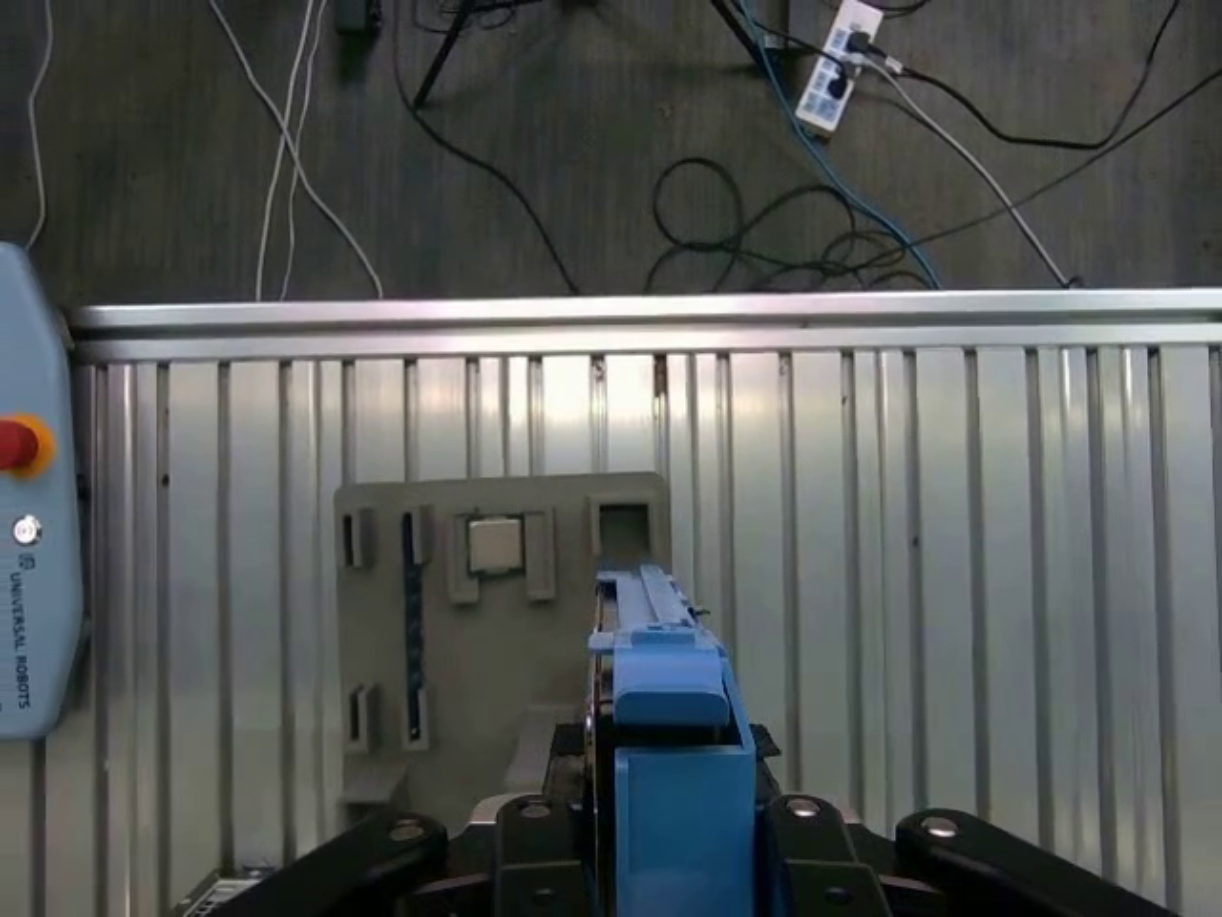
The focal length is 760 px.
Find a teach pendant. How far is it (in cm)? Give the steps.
Pixel: (29, 553)
Edge pixels: (42, 293), (42, 736)
Apparent span = 736 − 293 = 443 px
Real span ≈ 26.3 cm
Depth = focal length × real span / apparent span = 760 × 26.3 / 443 = 45.1 cm
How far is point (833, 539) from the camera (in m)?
0.482
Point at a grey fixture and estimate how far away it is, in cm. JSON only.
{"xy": [497, 648], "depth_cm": 46.9}
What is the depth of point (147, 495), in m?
0.481
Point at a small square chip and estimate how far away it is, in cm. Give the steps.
Pixel: (497, 549)
Edge pixels: (494, 516), (496, 573)
Apparent span = √((496 − 494)² + (573 − 516)²) = 57 px
Real span ≈ 3.5 cm
Depth = focal length × real span / apparent span = 760 × 3.5 / 57 = 46.7 cm
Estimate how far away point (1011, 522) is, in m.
0.483
